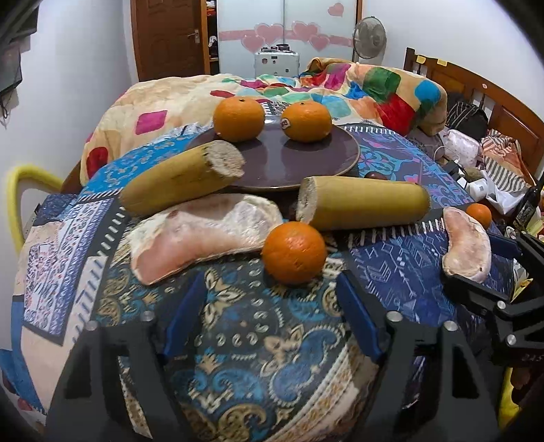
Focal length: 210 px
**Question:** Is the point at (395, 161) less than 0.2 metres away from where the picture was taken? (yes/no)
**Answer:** no

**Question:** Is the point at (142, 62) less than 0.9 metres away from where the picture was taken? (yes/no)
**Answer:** no

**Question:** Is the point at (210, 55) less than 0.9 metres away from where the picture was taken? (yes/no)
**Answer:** no

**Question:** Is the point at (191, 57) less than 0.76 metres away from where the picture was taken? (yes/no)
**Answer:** no

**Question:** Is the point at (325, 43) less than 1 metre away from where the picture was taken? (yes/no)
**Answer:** no

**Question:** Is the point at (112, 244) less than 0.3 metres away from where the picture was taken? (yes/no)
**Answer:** yes

